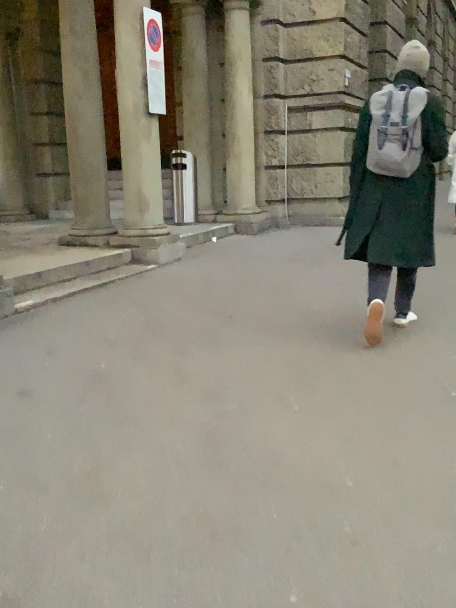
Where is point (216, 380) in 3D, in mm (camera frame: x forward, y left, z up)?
(3669, 59, -402)

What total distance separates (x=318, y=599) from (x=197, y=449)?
1049 mm

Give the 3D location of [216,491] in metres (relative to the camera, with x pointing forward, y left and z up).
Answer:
(2.49, 0.04, -0.67)

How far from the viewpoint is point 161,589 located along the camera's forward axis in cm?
193

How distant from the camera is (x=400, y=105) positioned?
4.10 meters

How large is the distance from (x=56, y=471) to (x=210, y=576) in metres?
0.90

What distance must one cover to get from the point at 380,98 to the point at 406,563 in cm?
290

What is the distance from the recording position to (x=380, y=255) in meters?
4.23

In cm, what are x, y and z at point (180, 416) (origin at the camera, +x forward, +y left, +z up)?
(319, 22, -51)

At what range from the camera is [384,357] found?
13.3ft

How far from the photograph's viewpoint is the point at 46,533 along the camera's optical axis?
7.23ft

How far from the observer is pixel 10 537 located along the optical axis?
218 cm

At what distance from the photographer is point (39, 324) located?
4.80 meters

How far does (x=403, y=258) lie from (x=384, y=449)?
1.76 meters

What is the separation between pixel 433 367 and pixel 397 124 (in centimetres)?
143

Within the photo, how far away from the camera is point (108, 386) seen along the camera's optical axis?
3.58 m

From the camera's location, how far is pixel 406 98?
4107mm
